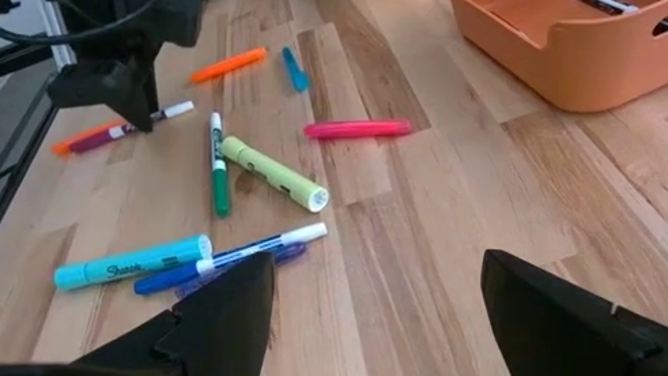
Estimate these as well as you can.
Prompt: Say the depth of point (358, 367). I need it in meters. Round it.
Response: 0.23

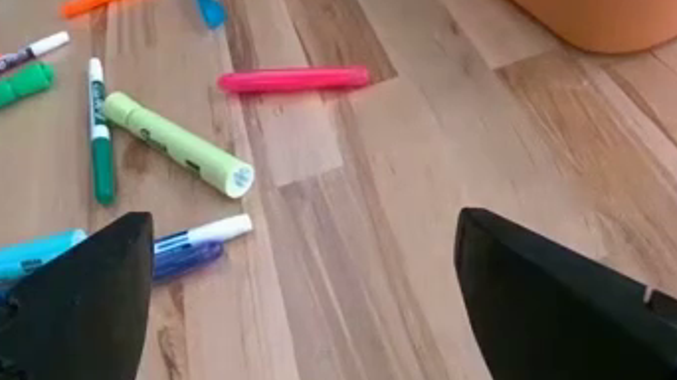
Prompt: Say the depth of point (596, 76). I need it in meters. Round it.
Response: 0.32

